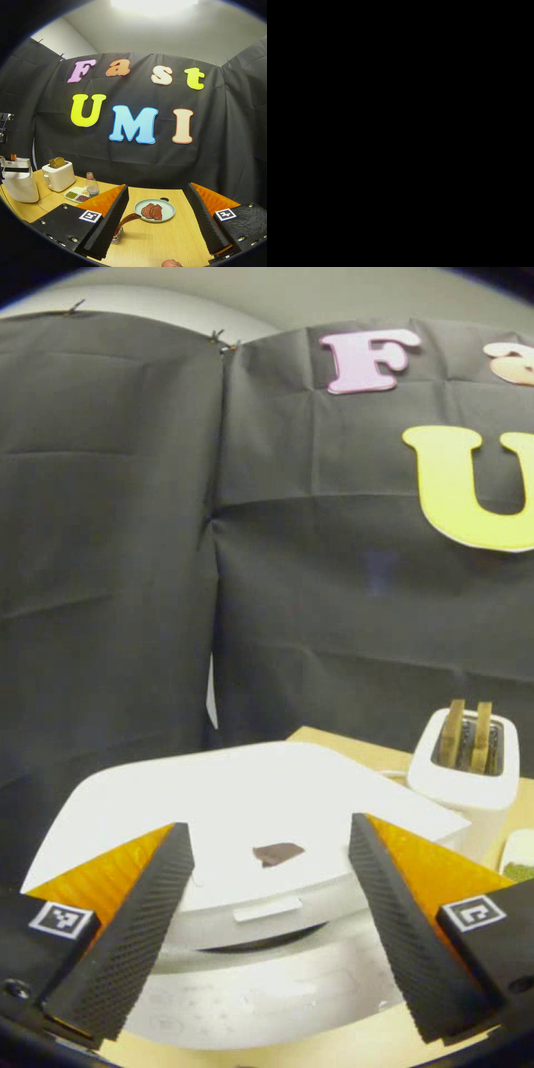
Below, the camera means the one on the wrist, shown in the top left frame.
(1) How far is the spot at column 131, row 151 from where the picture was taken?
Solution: 90.9 cm
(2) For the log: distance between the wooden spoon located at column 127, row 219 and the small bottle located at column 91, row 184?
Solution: 27.5 cm
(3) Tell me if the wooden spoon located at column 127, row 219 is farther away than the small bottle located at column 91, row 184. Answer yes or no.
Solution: no
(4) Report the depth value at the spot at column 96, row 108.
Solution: 96.4 cm
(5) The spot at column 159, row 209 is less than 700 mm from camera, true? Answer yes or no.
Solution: yes
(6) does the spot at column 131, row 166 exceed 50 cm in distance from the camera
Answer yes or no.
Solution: yes
